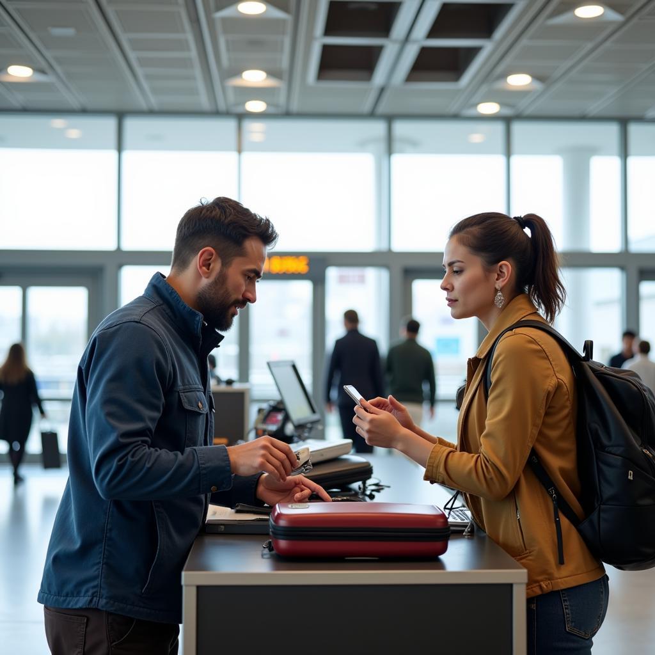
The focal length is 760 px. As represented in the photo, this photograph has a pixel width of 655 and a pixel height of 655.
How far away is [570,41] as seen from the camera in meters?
6.28

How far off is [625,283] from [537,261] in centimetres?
772

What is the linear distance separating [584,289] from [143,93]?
17.6 feet

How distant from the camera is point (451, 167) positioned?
28.6 ft

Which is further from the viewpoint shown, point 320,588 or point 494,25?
point 494,25

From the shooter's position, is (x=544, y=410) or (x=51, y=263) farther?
(x=51, y=263)

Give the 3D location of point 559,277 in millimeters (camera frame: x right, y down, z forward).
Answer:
(519, -112, 1699)

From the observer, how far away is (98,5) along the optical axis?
5586mm

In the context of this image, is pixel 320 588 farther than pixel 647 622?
No

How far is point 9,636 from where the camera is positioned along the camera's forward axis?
336cm

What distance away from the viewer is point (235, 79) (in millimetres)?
7219

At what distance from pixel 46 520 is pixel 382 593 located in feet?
16.6

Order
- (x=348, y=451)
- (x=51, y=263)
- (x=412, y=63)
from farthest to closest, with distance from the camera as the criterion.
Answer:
(x=51, y=263)
(x=412, y=63)
(x=348, y=451)

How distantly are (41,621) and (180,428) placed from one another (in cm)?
259

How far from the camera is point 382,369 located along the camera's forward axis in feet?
23.7

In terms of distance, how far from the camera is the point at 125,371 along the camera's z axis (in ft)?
4.56

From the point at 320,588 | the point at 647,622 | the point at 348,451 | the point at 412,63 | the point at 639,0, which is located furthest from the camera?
the point at 412,63

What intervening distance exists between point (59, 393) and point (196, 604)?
7.92 metres

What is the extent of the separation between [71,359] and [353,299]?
11.0ft

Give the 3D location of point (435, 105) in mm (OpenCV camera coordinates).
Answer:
(1156, -2385, 8141)

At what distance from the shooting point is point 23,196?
8477 mm

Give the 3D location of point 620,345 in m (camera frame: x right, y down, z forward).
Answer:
(3.42, 0.21, 8.87)

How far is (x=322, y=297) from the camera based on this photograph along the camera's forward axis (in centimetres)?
862
